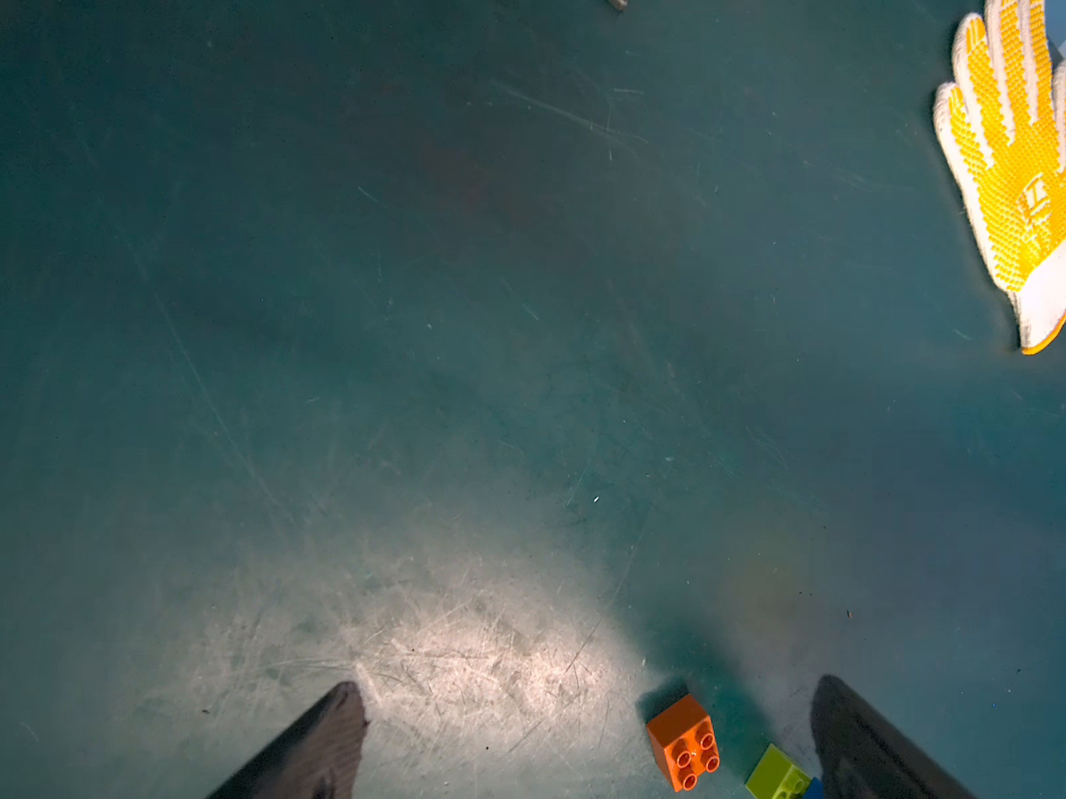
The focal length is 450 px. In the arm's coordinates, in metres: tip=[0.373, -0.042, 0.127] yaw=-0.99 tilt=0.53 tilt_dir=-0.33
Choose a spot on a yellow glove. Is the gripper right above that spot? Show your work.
Yellow glove: pixel (1010, 140)
Where the gripper would land: (480, 503)
Gap right in the image ≈ 0.340 m
Gap up in the image ≈ 0.185 m
Image right, in the arm's axes = (cos(yaw), sin(yaw)) = (cos(-0.99), sin(-0.99)) = (0.549, -0.836)
Image up, in the arm's axes = (-sin(yaw), cos(yaw)) = (0.836, 0.549)
Move = gap right * image right + gap up * image up = 0.340 * (0.549, -0.836) + 0.185 * (0.836, 0.549) = (0.341, -0.183) m
New position = tip + move = (0.373, -0.042) + (0.341, -0.183) = (0.714, -0.225) m
Distance to move = sqrt(0.341^2 + (-0.183)^2) = 0.387 m
Lined up (within 0.02 m)? 0.387 >= 0.02, so no
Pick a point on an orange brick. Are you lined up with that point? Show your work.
Orange brick: pixel (681, 730)
Where the gripper would land: (480, 503)
Gap right in the image ≈ 0.099 m
Gap up in the image ≈ -0.128 m
Image right, in the arm's axes = (cos(yaw), sin(yaw)) = (cos(-0.99), sin(-0.99)) = (0.549, -0.836)
Image up, in the arm's axes = (-sin(yaw), cos(yaw)) = (0.836, 0.549)
Move = gap right * image right + gap up * image up = 0.099 * (0.549, -0.836) + (-0.128) * (0.836, 0.549) = (-0.053, -0.153) m
New position = tip + move = (0.373, -0.042) + (-0.053, -0.153) = (0.320, -0.195) m
Distance to move = sqrt((-0.053)^2 + (-0.153)^2) = 0.162 m
Lined up (within 0.02 m)? 0.162 >= 0.02, so no
